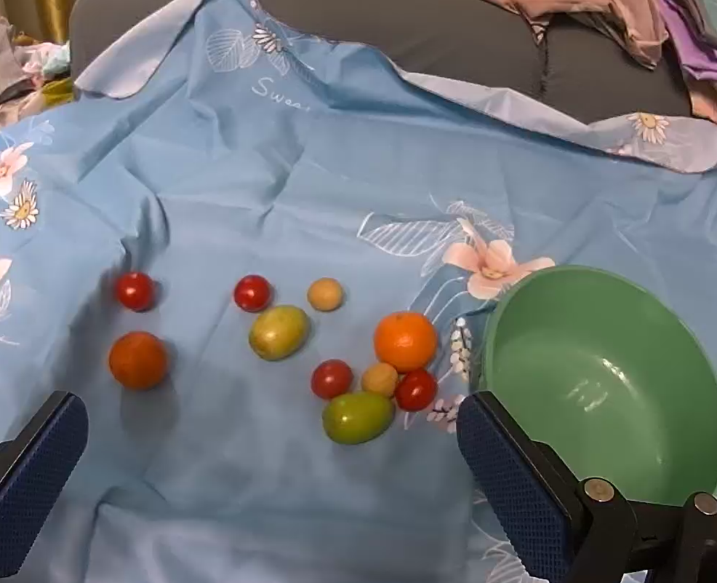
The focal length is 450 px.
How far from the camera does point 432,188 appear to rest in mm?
477

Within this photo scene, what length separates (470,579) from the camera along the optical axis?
223 mm

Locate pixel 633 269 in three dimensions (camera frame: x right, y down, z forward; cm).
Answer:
(31.6, -1.9, 44.0)

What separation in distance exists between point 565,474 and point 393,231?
1.056 feet

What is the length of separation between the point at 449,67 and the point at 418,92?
0.203 ft

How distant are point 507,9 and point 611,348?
1.619ft

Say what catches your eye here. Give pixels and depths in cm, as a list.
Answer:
- grey sofa (421, 14): 54.2 cm
- dark orange fruit (137, 361): 26.6 cm
- empty green bowl (603, 385): 33.1 cm
- blue flowered cloth (246, 552): 19.9 cm

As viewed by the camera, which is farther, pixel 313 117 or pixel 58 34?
pixel 58 34

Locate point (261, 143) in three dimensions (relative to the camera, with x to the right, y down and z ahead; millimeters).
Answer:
(-101, -159, 453)

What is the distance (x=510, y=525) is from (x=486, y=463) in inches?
0.68

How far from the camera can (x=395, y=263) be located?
388 mm

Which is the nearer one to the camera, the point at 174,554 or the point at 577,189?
the point at 174,554

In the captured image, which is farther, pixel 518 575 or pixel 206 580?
pixel 518 575

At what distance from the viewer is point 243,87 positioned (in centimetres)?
56.1

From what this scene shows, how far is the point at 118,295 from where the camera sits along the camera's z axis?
31.4 centimetres

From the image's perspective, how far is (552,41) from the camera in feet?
1.798

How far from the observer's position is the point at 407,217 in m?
0.399

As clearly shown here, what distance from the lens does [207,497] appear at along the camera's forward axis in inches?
9.55
